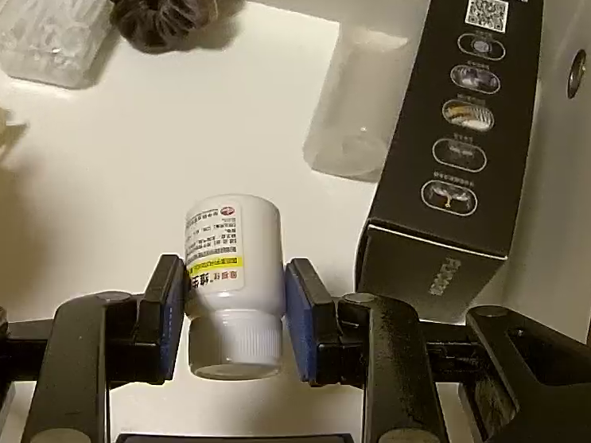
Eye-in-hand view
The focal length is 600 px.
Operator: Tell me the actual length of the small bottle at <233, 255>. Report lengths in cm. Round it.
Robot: It's about 4 centimetres long.
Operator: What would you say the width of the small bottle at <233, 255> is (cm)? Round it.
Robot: Close to 2 centimetres.
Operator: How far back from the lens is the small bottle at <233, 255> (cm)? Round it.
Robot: 13 centimetres or so.
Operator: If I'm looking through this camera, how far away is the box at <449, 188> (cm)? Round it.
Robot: The camera is 17 centimetres from the box at <449, 188>.
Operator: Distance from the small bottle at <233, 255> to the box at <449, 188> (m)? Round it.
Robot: Close to 0.08 metres.
